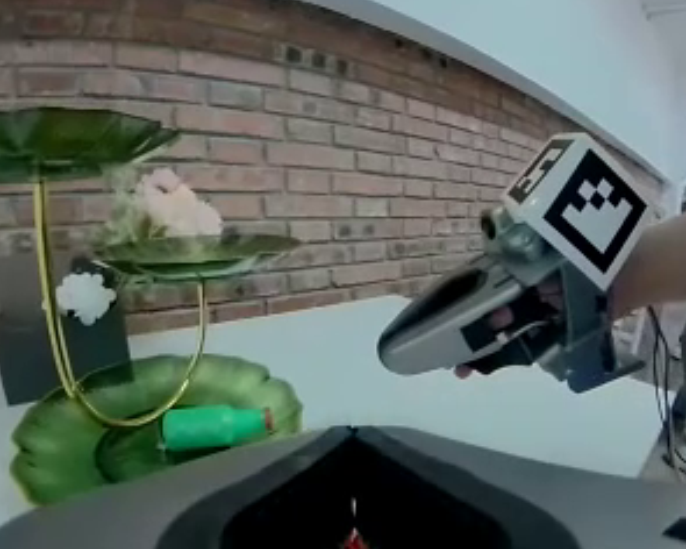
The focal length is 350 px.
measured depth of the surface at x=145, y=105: 571 millimeters
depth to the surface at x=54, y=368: 339 millimeters
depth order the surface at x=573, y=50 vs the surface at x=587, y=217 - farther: the surface at x=573, y=50
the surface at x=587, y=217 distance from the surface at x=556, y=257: 28 millimeters
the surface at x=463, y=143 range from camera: 1065 millimeters
